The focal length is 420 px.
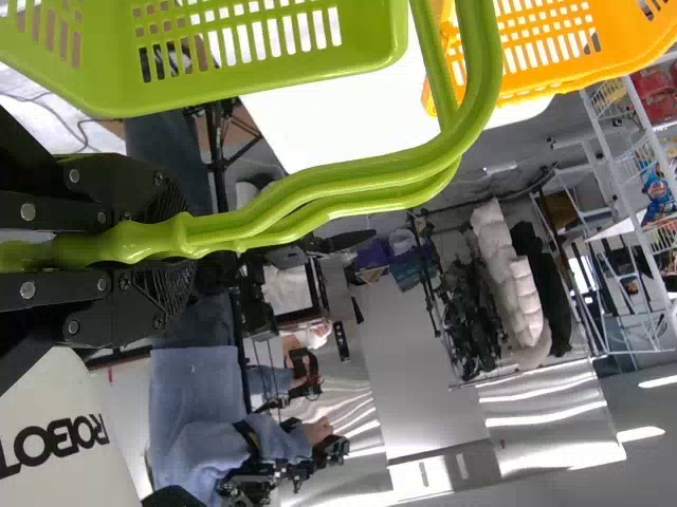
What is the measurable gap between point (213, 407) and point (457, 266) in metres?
2.446

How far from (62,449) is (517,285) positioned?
3.176 meters

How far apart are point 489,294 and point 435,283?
0.677 meters

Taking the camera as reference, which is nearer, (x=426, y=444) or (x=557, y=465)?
(x=557, y=465)

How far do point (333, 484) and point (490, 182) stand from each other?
115.46 inches

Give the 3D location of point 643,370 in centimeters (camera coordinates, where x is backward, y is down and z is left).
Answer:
(-748.1, 220.3, -556.7)

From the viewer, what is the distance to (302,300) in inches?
98.94

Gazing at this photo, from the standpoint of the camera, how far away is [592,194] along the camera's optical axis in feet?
11.790

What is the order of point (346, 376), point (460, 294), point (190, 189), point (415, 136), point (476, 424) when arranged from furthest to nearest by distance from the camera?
point (476, 424)
point (346, 376)
point (460, 294)
point (190, 189)
point (415, 136)

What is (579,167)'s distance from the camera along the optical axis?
3.321 meters

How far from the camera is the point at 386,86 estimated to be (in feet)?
2.424

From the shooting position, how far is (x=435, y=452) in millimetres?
3657

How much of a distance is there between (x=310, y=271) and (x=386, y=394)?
11.678 ft

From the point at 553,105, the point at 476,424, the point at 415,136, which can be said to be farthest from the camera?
the point at 476,424

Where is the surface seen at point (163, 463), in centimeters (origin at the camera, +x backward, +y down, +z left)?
(-103.0, 53.6, 43.6)

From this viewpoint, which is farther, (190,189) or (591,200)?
(591,200)

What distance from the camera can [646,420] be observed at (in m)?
4.968

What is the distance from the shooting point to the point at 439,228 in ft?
12.969

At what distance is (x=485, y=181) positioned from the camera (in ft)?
11.042

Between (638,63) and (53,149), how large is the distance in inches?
76.36

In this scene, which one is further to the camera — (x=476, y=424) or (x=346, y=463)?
(x=476, y=424)

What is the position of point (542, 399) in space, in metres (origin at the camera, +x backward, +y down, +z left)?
(-3.470, 1.269, -1.720)

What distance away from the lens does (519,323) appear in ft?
10.415
